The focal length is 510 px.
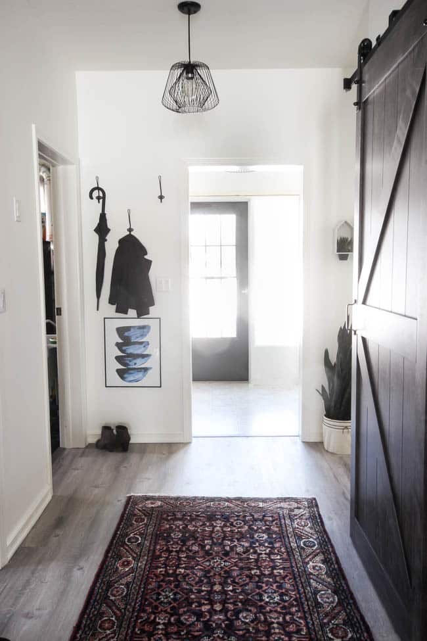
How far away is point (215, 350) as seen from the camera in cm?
576

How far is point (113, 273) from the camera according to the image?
148 inches

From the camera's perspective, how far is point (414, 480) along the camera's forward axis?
162 centimetres

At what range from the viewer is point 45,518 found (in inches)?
106

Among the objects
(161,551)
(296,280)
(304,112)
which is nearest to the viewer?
(161,551)

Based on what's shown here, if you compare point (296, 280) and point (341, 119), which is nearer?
point (341, 119)

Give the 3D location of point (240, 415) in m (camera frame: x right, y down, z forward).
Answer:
(0.24, 0.85, 4.51)

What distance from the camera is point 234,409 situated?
4.69 metres

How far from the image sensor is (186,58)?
3412 millimetres

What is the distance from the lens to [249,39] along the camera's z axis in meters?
3.13

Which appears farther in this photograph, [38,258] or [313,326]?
[313,326]

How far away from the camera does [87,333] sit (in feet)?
12.6

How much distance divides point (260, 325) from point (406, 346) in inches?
157

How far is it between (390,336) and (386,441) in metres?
0.42

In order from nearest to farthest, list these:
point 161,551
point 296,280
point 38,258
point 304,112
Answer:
point 161,551 → point 38,258 → point 304,112 → point 296,280

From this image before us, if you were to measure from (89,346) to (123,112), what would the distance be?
174 cm

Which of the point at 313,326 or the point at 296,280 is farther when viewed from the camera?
the point at 296,280

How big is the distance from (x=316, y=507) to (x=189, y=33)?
2.82 m

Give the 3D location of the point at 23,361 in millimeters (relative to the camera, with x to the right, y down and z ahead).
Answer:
(-971, 208, 2594)

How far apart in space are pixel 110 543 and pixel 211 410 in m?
2.31

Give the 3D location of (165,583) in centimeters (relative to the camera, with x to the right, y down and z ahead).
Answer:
(-20, 110, 212)

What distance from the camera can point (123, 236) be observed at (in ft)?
12.4

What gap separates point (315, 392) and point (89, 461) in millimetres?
1725
